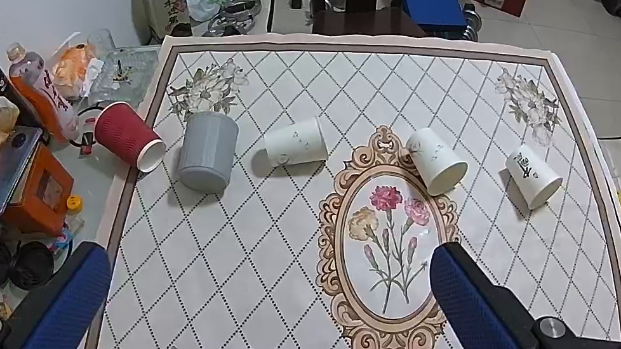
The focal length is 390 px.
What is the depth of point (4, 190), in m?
0.472
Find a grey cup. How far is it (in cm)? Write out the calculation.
Location: (209, 136)
Edges: (200, 190), (215, 112)
Size in pixels = √((215 - 200)² + (190 - 112)²) = 79 px
True size ≈ 11.8 cm
Distance from the camera = focal length × true size / size in pixels = 390 × 11.8 / 79 = 58.3 cm
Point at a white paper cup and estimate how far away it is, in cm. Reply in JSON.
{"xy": [439, 165], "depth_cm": 51.3}
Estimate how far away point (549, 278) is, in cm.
44.3
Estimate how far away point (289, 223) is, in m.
0.551
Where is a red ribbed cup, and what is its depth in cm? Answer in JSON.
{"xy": [122, 131], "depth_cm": 59.2}
